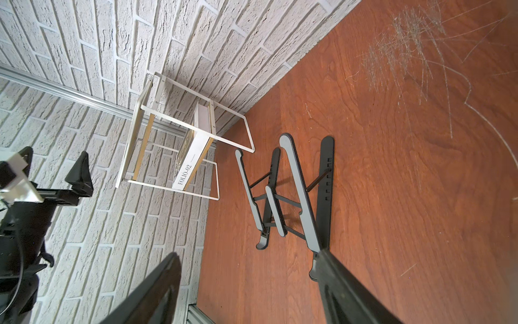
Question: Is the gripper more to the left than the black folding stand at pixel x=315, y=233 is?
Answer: yes

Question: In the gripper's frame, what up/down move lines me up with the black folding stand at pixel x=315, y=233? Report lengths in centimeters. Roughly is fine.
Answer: down: 17

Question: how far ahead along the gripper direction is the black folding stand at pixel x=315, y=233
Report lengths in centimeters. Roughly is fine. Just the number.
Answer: 17

